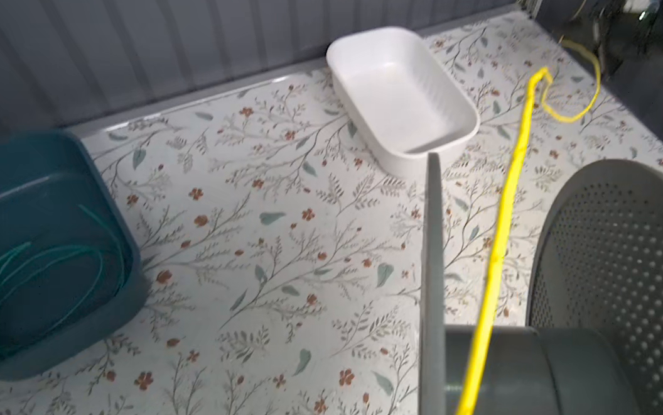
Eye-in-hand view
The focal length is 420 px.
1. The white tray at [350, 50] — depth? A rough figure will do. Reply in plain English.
Relative to the camera, the white tray at [350, 50] sits at a depth of 27 in.
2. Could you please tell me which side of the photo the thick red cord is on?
The thick cord is yellow, on the right.
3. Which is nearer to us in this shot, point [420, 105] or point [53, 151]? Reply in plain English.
Looking at point [420, 105] and point [53, 151], what sits nearer the lens is point [53, 151].
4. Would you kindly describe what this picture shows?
It shows a floral-patterned surface with two trays on it, a length of cord, and a grey spool-like object with a perforated disc in the lower right.
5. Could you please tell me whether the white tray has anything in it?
The white tray is empty.
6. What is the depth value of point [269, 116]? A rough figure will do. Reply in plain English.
From the lens, point [269, 116] is about 26 in away.
